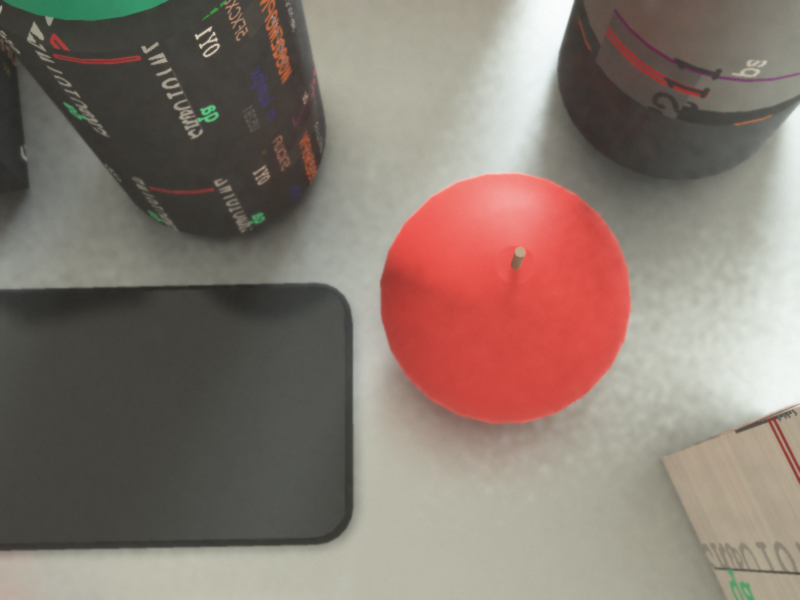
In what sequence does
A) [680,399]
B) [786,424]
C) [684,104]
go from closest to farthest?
[786,424], [684,104], [680,399]

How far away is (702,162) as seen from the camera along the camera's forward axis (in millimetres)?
287

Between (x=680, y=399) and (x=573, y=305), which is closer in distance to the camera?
(x=573, y=305)

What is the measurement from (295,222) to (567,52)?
0.329 feet

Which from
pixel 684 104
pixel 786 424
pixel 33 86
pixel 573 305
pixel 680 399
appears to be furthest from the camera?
pixel 33 86

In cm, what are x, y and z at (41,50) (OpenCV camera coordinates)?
(-7.2, -5.0, 18.7)

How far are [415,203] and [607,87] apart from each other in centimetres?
6.9

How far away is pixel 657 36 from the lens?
23.4 cm

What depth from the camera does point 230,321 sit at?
0.924 ft

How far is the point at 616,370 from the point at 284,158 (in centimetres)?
11.8

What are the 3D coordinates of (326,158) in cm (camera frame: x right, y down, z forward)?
(-2.4, -4.6, 30.4)

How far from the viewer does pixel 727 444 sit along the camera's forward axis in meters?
0.221

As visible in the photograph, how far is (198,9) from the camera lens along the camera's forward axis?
184 millimetres

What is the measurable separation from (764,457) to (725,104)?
0.322 feet

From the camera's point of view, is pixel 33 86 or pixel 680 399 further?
pixel 33 86

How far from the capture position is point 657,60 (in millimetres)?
242

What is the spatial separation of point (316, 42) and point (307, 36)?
0.070 meters

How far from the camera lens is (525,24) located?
315 millimetres

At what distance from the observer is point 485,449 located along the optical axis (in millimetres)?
279

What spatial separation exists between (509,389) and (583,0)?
4.46 inches

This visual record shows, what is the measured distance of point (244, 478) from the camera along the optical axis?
270 mm

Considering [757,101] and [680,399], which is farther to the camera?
[680,399]

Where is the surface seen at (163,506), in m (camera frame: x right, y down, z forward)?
(-0.068, 0.059, 0.268)
